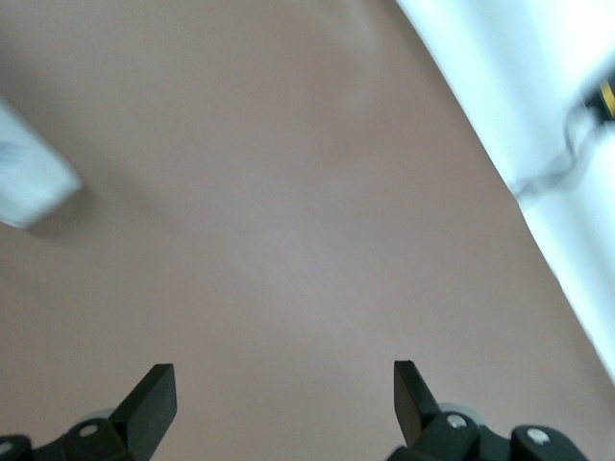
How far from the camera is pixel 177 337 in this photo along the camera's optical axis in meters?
0.453

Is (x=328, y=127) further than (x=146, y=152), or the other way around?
(x=328, y=127)

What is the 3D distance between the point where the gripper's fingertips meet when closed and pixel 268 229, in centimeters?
31.6

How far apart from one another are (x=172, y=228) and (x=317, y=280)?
20.0cm

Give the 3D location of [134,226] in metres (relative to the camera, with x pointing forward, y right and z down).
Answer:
(0.414, -0.196, -0.007)

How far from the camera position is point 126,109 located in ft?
1.284

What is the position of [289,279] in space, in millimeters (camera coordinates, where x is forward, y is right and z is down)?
(493, -26, 63)

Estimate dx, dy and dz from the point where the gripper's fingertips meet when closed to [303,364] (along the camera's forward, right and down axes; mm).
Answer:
(359, 2, 127)

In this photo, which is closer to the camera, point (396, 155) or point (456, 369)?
point (396, 155)

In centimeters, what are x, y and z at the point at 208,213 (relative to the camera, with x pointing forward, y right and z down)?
(44.0, -12.0, -2.2)

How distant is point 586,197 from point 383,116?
36.1cm

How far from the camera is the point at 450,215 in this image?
1.868ft

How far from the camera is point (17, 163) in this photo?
36.4 centimetres

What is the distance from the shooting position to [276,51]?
436 mm

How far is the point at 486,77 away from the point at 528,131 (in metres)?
0.105

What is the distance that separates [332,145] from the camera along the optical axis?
0.481 meters

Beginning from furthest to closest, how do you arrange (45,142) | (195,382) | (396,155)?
(396,155), (195,382), (45,142)

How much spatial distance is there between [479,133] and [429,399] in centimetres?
53.4

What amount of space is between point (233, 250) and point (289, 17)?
0.285 metres

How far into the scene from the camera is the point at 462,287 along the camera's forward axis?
604 mm

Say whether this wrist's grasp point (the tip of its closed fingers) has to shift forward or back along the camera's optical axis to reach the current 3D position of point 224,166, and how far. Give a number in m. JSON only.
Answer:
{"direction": "forward", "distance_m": 0.274}

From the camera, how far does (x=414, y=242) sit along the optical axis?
1.819ft

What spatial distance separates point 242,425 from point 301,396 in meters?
0.089

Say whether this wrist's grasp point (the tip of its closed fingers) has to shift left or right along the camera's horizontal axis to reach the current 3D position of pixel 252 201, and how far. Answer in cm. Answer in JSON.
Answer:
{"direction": "left", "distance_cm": 6.0}

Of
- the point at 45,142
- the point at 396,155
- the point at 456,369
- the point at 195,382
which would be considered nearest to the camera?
the point at 45,142

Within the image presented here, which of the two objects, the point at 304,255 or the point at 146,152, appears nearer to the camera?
the point at 146,152

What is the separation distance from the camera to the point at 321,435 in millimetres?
555
